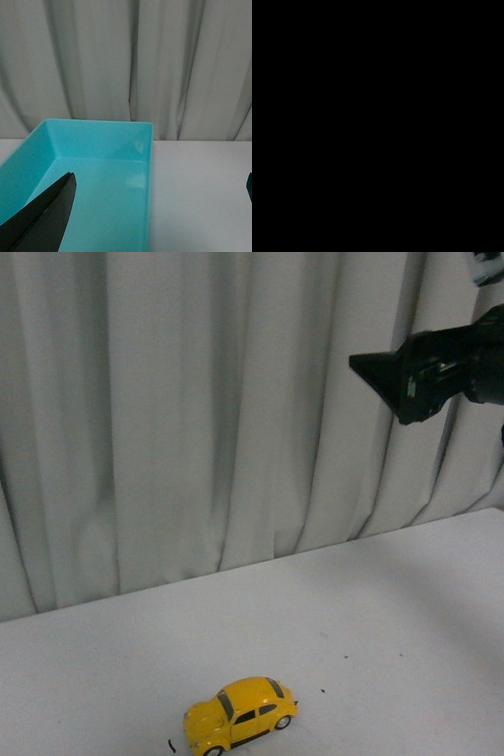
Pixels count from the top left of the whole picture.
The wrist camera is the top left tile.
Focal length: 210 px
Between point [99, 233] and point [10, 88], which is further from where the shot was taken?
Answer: Point [10, 88].
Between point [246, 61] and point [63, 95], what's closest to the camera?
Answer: Point [246, 61].
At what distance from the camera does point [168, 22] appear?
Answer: 0.402 m.
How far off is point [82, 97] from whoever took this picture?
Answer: 0.511 m.
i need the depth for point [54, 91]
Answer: 0.484 m.
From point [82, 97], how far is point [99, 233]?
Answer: 0.300 m.
